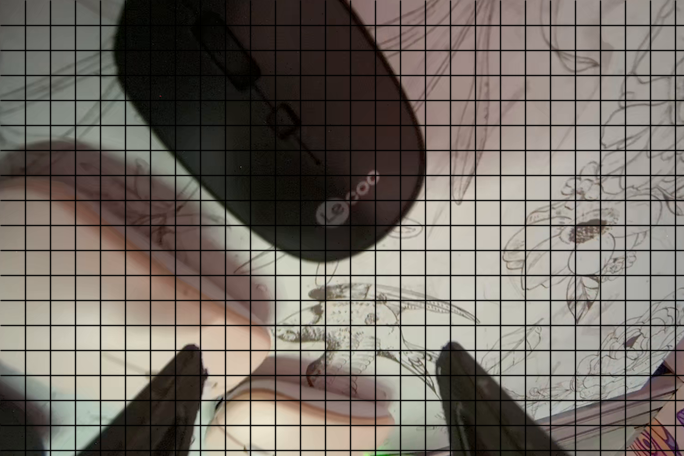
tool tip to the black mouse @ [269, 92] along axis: 0.015 meters
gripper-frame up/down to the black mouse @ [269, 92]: up by 0.073 meters
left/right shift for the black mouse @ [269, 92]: left by 0.013 meters
